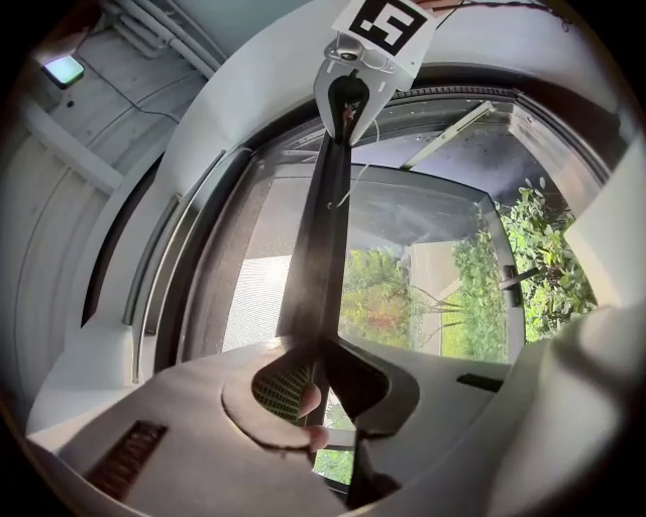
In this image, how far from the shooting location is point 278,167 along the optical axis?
1.411 ft

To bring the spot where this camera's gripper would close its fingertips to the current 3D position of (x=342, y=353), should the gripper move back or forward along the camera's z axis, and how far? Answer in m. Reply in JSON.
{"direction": "back", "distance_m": 0.026}

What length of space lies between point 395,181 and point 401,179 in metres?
0.020

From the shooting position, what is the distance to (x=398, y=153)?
367 mm

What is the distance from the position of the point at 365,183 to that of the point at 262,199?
1.038 feet

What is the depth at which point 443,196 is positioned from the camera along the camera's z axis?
1.303 feet

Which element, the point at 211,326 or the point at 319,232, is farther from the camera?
the point at 211,326

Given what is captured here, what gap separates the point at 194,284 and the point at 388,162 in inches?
23.05

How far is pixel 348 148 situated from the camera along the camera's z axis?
173 millimetres

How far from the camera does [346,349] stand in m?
0.082

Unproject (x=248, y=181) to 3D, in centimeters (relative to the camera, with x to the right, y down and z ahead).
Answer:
(-20.1, -21.6, 37.5)

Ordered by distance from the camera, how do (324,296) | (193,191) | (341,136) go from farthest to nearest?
1. (193,191)
2. (341,136)
3. (324,296)

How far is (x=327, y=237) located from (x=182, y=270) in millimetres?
310

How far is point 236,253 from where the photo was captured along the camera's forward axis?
12.87 inches

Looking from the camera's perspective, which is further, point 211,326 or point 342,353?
point 211,326

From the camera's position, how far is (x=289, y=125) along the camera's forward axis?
1.088ft

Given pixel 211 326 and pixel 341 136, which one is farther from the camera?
pixel 211 326

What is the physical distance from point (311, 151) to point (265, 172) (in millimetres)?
153

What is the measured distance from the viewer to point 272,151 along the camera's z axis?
0.387m

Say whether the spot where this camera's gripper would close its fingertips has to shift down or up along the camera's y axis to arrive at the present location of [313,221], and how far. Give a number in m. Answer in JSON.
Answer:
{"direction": "up", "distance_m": 0.086}

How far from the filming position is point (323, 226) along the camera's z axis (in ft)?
0.422

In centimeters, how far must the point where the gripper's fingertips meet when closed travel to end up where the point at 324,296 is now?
2.6

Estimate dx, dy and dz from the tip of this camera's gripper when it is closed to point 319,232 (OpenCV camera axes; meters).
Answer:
(-0.010, -0.075, 0.017)

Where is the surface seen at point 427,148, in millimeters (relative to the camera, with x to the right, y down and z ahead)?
(295, -306, 318)

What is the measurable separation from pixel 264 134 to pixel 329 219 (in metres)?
0.447

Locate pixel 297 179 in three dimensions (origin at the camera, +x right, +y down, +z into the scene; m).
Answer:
(-0.078, -0.258, 0.457)

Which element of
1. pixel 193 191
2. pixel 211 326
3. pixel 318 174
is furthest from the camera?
pixel 193 191
